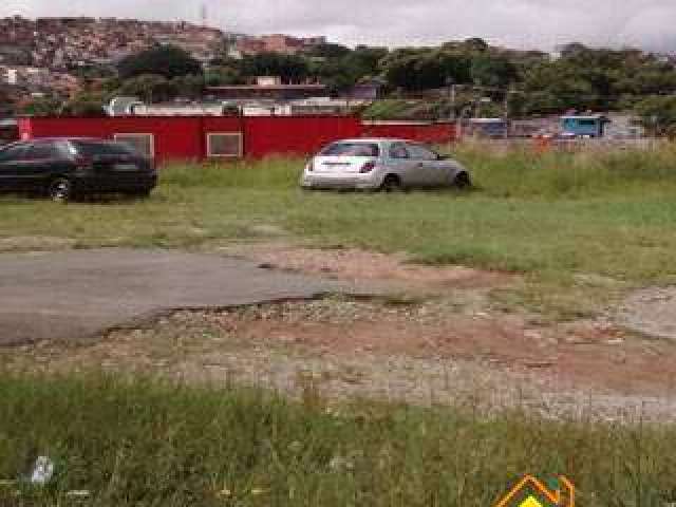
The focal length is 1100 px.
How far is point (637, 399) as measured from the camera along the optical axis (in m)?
6.91

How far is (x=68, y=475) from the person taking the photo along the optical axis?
439 centimetres

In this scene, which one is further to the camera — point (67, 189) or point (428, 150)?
point (428, 150)

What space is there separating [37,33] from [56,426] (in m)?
69.9

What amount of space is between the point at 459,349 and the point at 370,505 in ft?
12.7

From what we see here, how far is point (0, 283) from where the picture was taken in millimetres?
10156

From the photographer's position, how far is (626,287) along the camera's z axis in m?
10.8

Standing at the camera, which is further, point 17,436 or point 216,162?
point 216,162

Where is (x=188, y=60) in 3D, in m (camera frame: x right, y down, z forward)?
(-9.60, -12.38, 70.88)

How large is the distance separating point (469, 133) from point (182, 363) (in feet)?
99.8

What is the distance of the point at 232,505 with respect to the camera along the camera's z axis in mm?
4262

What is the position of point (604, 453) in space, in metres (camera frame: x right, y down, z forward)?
(1.19, 0.89, 4.93)

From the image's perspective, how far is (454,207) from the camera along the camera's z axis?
64.4 feet

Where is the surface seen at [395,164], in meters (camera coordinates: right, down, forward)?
(1.25, -1.94, 23.97)

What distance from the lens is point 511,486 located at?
445 centimetres

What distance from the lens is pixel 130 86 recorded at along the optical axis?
194ft

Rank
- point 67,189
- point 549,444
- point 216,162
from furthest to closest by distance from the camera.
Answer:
point 216,162 → point 67,189 → point 549,444

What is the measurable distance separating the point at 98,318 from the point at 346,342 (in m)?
1.98

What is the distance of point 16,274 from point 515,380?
18.4 ft

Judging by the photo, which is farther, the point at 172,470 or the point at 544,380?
the point at 544,380

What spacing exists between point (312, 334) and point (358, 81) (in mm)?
57236

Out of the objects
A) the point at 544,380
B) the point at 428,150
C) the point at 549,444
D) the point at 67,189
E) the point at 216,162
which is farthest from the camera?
the point at 216,162

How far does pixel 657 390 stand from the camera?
722 cm
